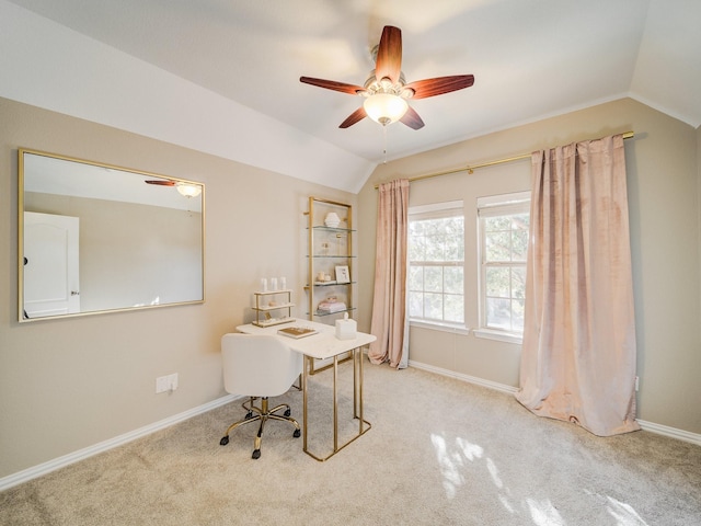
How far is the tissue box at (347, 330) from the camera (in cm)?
222.9
